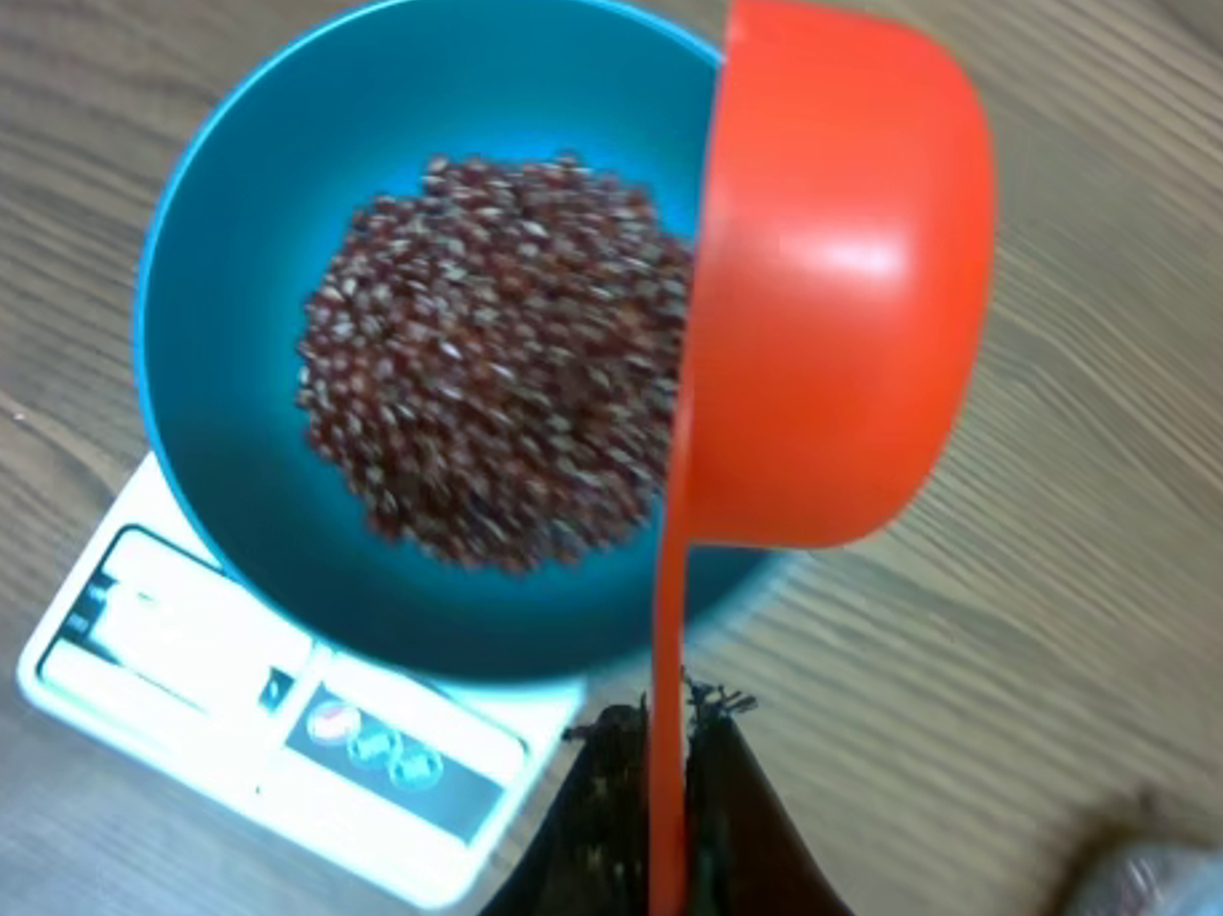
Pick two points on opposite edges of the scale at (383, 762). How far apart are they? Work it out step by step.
Physical size ≈ 15.2 cm
Edge pixels: (73, 570), (519, 805)
Size in pixels = sqrt((519 - 73)^2 + (805 - 570)^2) = 504 px
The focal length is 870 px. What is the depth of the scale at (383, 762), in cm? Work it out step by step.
Distance from the camera = focal length * physical size / size in pixels = 870 * 15.2 / 504 = 26.2 cm
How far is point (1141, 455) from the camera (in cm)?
33.7
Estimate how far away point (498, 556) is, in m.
0.250
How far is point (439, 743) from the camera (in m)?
0.269
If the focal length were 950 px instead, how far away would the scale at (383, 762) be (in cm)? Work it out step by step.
Distance from the camera = focal length * physical size / size in pixels = 950 * 15.2 / 504 = 28.7 cm
